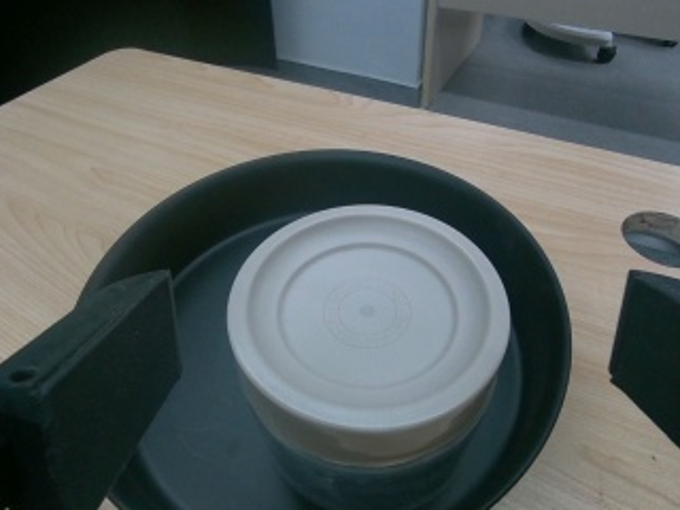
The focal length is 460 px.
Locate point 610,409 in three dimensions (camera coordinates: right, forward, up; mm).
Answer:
(123, 204, -70)

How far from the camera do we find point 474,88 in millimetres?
1631

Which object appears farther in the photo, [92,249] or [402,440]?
[92,249]

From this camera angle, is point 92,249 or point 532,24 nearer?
point 92,249

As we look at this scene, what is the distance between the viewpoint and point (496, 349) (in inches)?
4.58

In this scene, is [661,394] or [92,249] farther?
[92,249]

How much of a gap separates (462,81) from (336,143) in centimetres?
148.2

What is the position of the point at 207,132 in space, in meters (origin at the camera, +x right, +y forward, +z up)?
(-0.109, 0.382, 0.100)

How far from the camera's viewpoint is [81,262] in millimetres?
287

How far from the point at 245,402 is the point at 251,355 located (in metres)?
0.103

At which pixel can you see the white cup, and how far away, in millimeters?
[368, 319], 132 millimeters

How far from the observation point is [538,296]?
197mm

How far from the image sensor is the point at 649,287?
82 millimetres

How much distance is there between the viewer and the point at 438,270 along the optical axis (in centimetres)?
14.0

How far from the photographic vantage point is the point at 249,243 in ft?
0.888

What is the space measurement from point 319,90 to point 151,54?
7.90 inches

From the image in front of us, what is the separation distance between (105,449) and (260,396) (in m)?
0.050

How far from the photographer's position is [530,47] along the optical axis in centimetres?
182.8

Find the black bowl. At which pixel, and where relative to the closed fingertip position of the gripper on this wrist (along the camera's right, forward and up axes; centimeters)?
(530, 287), offset (7.3, 9.1, -0.8)
